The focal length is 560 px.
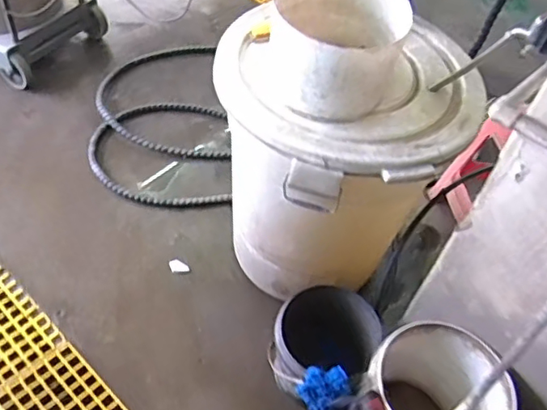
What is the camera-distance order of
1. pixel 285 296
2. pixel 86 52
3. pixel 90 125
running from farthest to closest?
pixel 86 52, pixel 90 125, pixel 285 296

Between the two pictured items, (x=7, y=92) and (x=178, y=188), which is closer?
(x=178, y=188)

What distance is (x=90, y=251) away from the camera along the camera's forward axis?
1621mm

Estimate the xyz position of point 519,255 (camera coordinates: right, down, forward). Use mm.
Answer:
(455, 93, 1051)

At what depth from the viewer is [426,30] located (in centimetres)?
135.8

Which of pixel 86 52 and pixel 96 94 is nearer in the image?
pixel 96 94

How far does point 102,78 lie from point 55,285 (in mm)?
896

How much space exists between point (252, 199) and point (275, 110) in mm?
313

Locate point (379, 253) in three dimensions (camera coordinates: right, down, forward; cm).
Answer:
(28.2, 12.9, 149.1)

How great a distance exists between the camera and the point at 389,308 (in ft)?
5.61

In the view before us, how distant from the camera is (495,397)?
1.21m

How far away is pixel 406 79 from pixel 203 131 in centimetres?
98.8

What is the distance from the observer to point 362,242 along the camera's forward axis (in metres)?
1.43

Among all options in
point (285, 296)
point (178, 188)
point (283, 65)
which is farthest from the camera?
point (178, 188)

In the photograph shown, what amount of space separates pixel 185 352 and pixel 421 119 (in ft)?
2.79

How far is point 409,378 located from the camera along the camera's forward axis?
1.46 m

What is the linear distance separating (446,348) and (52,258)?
1101 mm

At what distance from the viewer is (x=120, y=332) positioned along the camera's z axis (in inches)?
59.53

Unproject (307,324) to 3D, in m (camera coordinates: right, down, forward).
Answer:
(0.077, 0.270, 1.255)

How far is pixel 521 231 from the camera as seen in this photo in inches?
40.19

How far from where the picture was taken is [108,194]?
1.76 metres

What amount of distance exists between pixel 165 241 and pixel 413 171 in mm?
880

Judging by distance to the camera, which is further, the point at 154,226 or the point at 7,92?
the point at 7,92
